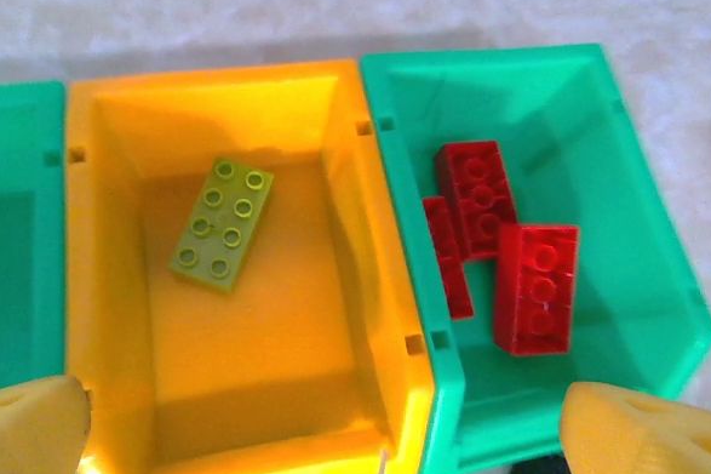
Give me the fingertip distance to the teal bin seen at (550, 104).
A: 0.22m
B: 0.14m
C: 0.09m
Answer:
A
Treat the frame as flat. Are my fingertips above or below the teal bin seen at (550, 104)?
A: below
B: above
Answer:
A
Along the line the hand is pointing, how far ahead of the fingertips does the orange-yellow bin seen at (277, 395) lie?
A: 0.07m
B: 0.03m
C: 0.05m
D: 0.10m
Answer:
D
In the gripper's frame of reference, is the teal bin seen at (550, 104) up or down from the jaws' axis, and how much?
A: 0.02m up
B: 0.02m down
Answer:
A
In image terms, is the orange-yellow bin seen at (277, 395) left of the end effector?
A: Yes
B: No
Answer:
A
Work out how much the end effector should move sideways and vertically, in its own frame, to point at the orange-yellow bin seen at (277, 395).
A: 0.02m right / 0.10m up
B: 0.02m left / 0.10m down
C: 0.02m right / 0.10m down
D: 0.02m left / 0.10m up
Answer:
B
